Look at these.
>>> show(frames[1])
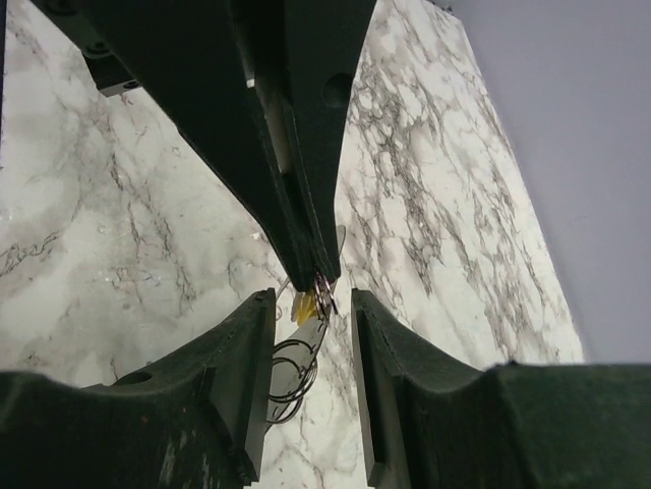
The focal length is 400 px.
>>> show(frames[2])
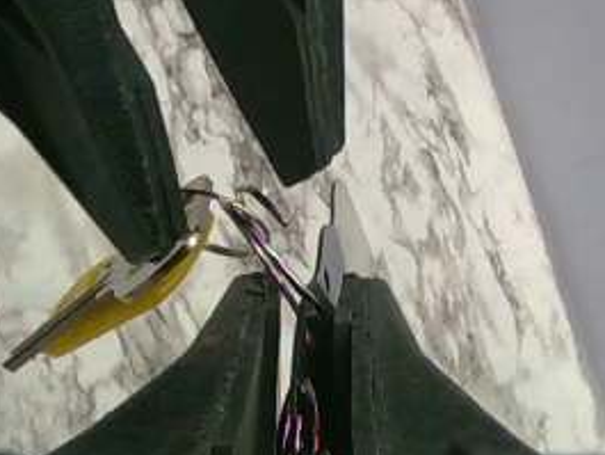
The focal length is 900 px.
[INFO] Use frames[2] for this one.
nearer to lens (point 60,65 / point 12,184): point 60,65
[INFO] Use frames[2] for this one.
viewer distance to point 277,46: 137 millimetres
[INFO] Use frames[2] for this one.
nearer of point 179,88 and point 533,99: point 179,88
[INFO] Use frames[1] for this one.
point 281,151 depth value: 107 millimetres
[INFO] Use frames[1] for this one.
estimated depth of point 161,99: 76 millimetres
